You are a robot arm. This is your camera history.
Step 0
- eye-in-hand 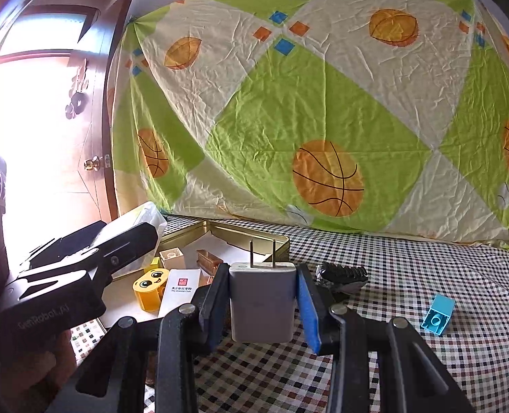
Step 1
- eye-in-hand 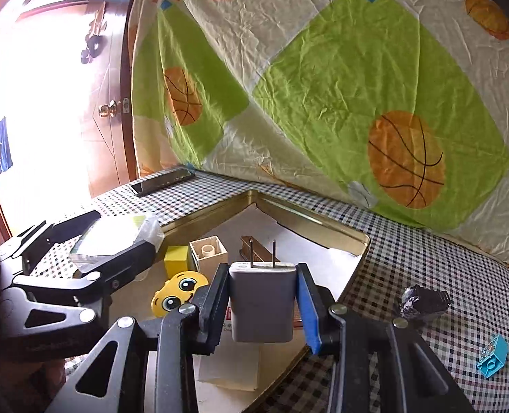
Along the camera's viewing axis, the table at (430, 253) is 26 cm out.
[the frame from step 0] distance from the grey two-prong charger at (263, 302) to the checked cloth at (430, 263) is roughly 37 cm
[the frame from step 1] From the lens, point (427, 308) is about 14 cm away.
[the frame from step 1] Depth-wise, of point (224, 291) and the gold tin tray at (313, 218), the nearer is point (224, 291).
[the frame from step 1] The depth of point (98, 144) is 75 cm.
